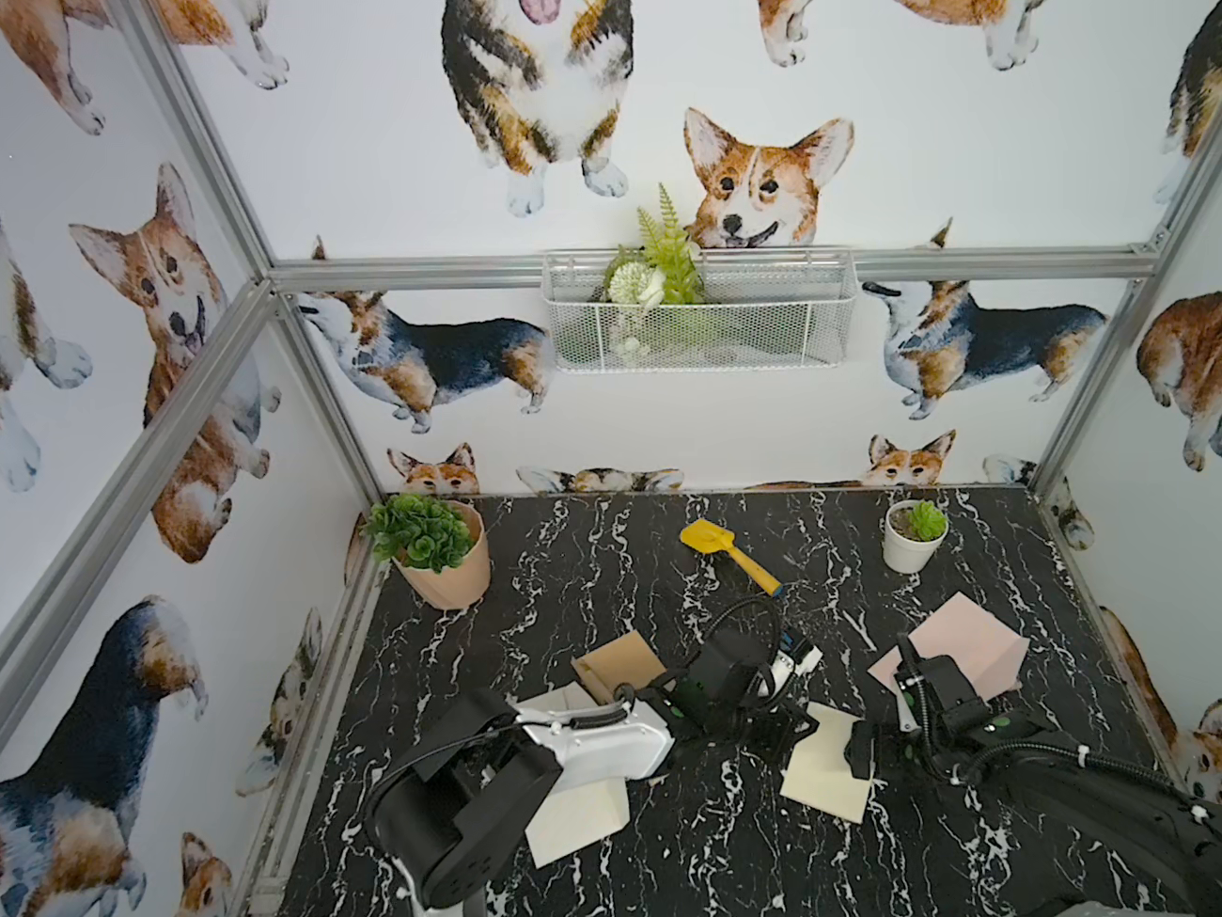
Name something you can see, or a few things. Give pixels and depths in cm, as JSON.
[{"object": "yellow toy shovel", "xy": [706, 537], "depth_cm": 115.6}, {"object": "small plant in white pot", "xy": [914, 529], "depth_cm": 106.0}, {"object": "green plant in terracotta pot", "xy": [441, 550], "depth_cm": 96.2}]
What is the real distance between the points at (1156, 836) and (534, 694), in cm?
73.6
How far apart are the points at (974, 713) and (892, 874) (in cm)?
25.9
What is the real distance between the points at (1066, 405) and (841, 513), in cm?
40.1
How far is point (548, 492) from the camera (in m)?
1.274
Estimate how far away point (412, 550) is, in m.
0.946
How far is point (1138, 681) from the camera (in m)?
1.045
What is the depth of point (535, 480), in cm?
125.7
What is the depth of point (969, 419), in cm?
117.3
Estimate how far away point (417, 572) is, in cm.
98.6
